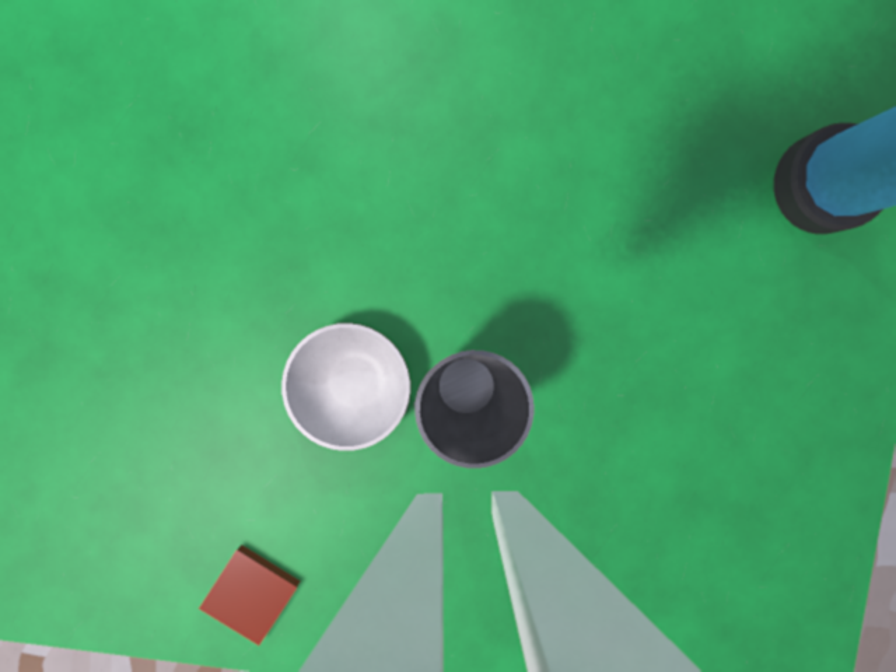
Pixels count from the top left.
Operator: What's the along-axis gap between the gripper tips and the cup?
Robot: about 234 mm
Operator: In its own camera frame, must the tool tip rise or drop to point straight at the spot at column 233, row 70?
Robot: up
Operator: For the next grasp on the spot at column 643, row 202, shift left or shift right?
Robot: right
Operator: Range to the tile?
Robot: about 337 mm
Operator: What is the full left/right, up/down, forward/back move of the jaws toward the spot at column 213, row 55?
Robot: 206 mm left, 277 mm up and 243 mm forward
Operator: In the wrist view, how should the gripper be shifted to sit in line with the tile?
Robot: 179 mm left and 196 mm down
Operator: Relative to the hand, does the bowl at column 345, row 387 fall on the left or right?
Robot: left
